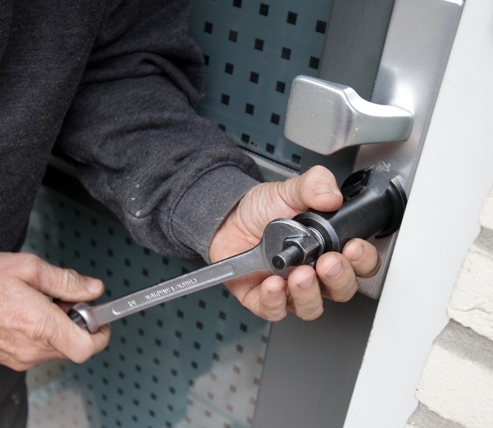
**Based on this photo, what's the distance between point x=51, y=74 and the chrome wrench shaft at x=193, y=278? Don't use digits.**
Twenty-seven centimetres

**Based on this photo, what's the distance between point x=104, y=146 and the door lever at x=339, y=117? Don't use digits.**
Thirty-five centimetres

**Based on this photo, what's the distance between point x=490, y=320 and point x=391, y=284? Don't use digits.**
Ten centimetres

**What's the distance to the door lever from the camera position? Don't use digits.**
Sixty-three centimetres

